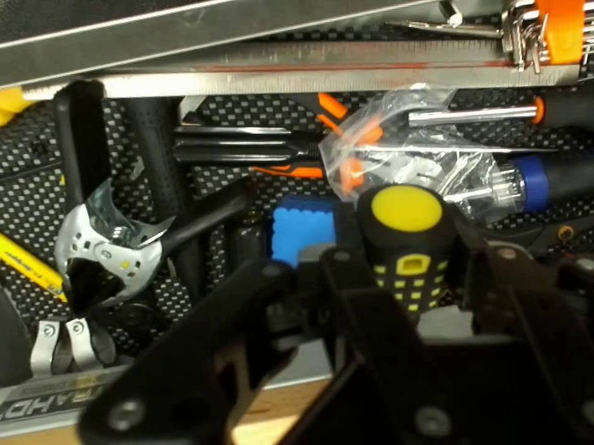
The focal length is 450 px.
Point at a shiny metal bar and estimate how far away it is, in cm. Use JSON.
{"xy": [421, 118], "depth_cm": 30.5}
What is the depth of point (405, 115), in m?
0.31
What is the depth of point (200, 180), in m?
0.34
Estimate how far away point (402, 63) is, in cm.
29.0
